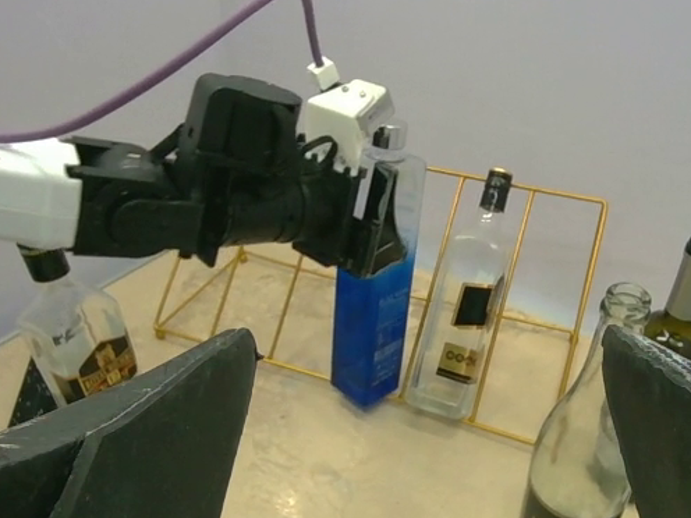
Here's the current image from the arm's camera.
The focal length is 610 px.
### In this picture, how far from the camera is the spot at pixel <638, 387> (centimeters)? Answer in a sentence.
Relative to the camera, the spot at pixel <638, 387> sits at a depth of 11.1 centimeters.

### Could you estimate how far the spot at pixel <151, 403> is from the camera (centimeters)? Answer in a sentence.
The camera is separated from the spot at pixel <151, 403> by 10.4 centimeters.

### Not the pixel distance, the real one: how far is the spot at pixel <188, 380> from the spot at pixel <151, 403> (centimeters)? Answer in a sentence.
Between the spot at pixel <188, 380> and the spot at pixel <151, 403>, the distance is 1.4 centimeters.

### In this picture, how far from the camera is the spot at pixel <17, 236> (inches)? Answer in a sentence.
Looking through the camera, the spot at pixel <17, 236> is about 15.2 inches away.

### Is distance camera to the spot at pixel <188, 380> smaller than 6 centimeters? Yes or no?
No.

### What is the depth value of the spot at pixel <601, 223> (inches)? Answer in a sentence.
Seen from the camera, the spot at pixel <601, 223> lies at a depth of 25.9 inches.

